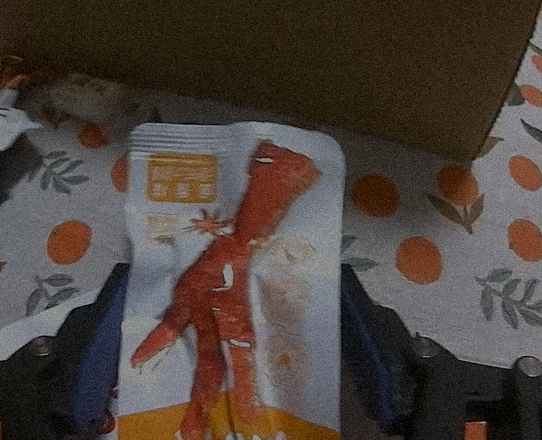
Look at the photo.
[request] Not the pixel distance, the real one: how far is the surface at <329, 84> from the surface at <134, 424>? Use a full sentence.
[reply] The actual distance between the surface at <329, 84> and the surface at <134, 424> is close to 14 cm.
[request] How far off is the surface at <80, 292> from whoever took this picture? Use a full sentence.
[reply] Along the camera's viewing axis, the surface at <80, 292> is 13 cm out.
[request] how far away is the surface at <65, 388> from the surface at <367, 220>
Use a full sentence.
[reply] The actual distance between the surface at <367, 220> and the surface at <65, 388> is close to 12 cm.
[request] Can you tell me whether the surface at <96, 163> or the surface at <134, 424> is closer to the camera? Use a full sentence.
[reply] For the surface at <96, 163> versus the surface at <134, 424>, closer to the camera is the surface at <134, 424>.
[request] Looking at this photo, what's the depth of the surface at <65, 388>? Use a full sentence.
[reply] In this image, the depth of the surface at <65, 388> is roughly 7 cm.
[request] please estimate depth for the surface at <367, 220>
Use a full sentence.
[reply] The surface at <367, 220> lies at roughly 14 cm from the camera.
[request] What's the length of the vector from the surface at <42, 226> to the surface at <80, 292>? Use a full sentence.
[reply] Taking depth into account, the surface at <42, 226> and the surface at <80, 292> are 4 cm apart.
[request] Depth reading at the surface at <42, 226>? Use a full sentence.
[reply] The surface at <42, 226> appears at a camera distance of 14 cm.
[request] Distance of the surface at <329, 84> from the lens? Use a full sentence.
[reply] As far as I can tell, the surface at <329, 84> is 15 cm from the camera.
